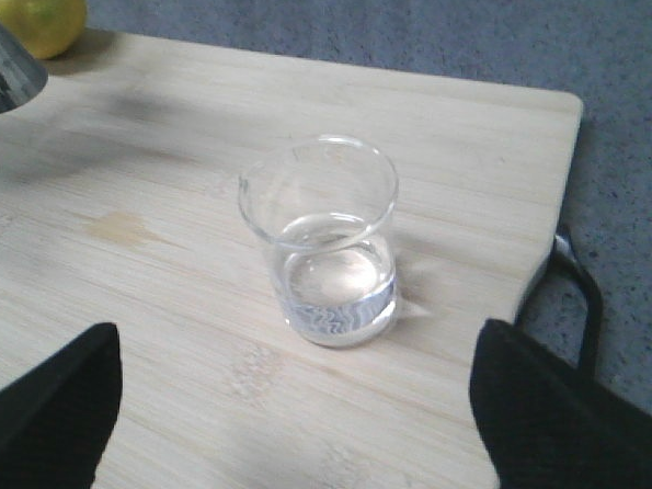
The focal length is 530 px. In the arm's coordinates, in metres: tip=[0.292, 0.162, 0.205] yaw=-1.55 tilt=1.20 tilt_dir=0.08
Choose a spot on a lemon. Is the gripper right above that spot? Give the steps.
Lemon: at (39, 3)
Where the gripper would land: (349, 481)
Error right in the image ≈ -0.151 m
Error up in the image ≈ 0.259 m
Image right, in the arm's axes = (cos(yaw), sin(yaw)) = (cos(-1.55), sin(-1.55)) = (0.021, -1.000)
Image up, in the arm's axes = (-sin(yaw), cos(yaw)) = (1.000, 0.021)
Move = error right × image right + error up × image up = -0.151 × (0.021, -1.000) + 0.259 × (1.000, 0.021) = (0.256, 0.156) m
Target = tip + move = (0.292, 0.162) + (0.256, 0.156) = (0.548, 0.318) m
Distance to move = √(0.256² + 0.156²) = 0.300 m
Lined up (within 0.02 m)? 0.300 ≥ 0.02, so no
